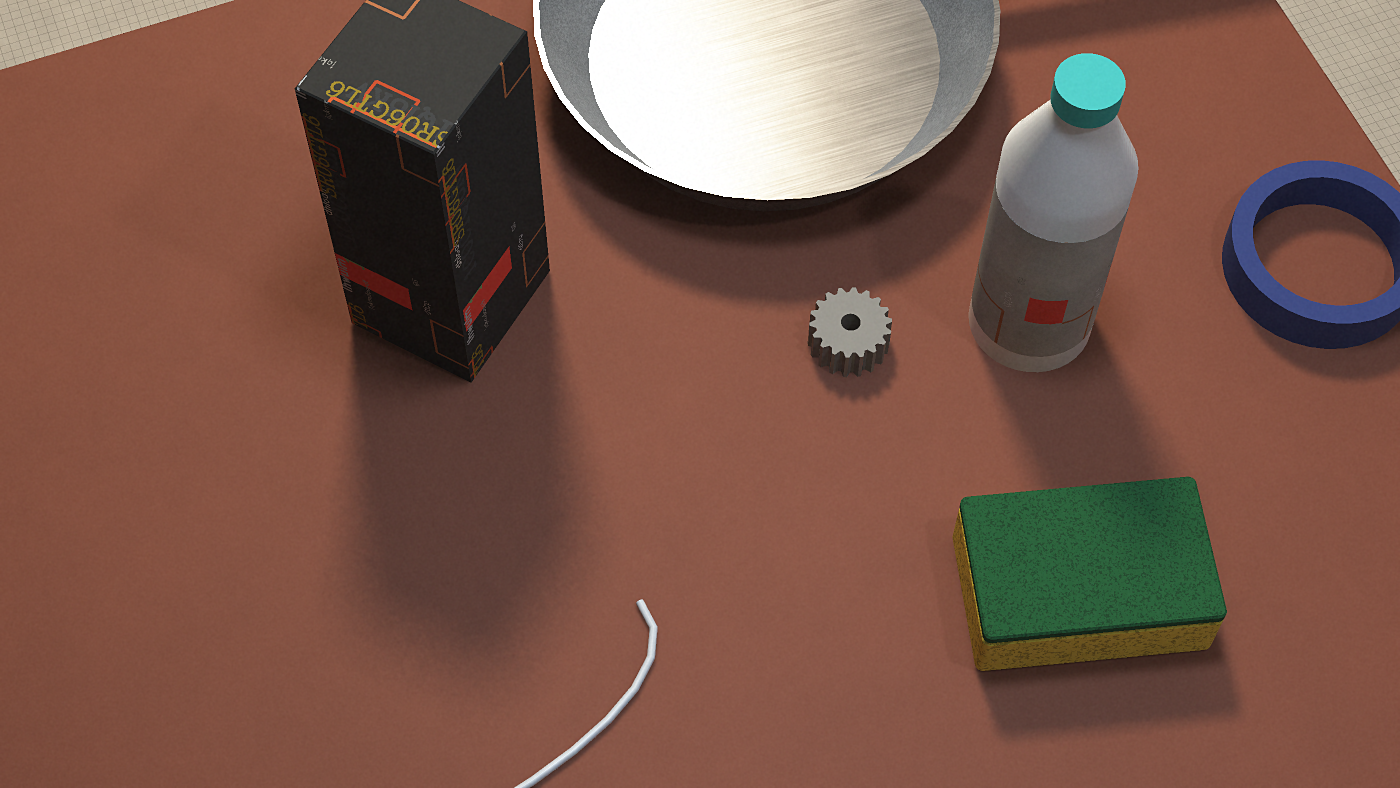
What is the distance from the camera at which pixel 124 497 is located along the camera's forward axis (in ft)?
3.531

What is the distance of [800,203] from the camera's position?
1132mm

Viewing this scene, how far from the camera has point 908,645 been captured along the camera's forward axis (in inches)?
40.99

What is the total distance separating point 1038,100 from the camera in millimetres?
1195

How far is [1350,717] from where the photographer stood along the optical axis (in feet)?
3.363

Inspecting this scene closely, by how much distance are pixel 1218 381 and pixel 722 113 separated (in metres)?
0.289

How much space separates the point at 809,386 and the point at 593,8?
253mm

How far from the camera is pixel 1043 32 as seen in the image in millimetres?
1217

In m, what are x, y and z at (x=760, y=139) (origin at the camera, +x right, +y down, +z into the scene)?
(0.031, -0.132, 1.176)

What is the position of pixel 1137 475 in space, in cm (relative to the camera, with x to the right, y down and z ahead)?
(20.9, 3.9, 108.5)

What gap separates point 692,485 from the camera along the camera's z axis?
108.1 cm

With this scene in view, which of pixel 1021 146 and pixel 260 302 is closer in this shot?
pixel 1021 146

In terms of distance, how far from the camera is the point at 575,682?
103.1 centimetres

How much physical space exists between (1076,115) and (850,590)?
24.6 centimetres

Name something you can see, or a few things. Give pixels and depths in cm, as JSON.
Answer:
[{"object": "bottle", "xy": [1055, 221], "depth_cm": 100.1}]

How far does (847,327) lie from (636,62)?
19.6 cm

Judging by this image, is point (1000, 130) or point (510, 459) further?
point (1000, 130)

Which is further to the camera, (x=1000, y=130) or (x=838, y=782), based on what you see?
(x=1000, y=130)
